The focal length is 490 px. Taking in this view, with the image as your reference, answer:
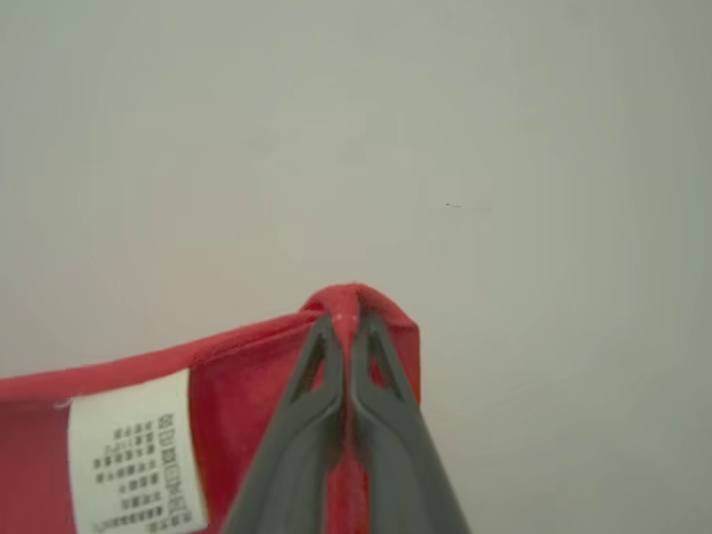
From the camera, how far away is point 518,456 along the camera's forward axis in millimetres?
264

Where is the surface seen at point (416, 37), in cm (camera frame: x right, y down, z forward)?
(3.6, -13.5, 28.6)

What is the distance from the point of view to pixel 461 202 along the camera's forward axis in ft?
0.909

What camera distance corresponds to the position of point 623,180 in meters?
0.272

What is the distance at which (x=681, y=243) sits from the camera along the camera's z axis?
0.882 ft

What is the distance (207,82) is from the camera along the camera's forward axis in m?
0.287

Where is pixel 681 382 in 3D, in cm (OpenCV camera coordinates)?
(18.3, 6.5, 26.6)

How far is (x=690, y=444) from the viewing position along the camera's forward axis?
26.6 cm

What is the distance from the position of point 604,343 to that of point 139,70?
0.309 metres

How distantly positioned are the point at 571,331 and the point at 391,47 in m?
0.193

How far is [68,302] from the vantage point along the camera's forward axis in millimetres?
266

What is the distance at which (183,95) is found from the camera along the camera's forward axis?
0.936ft

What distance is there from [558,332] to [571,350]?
0.48 inches

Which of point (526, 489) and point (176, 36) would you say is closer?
point (526, 489)

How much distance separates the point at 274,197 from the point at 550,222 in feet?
0.518

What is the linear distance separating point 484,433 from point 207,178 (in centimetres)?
21.1

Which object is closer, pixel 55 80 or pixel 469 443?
pixel 469 443

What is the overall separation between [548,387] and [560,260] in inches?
2.79

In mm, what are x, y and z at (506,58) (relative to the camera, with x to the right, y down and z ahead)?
(87, -121, 282)

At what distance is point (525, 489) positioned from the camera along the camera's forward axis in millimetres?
265
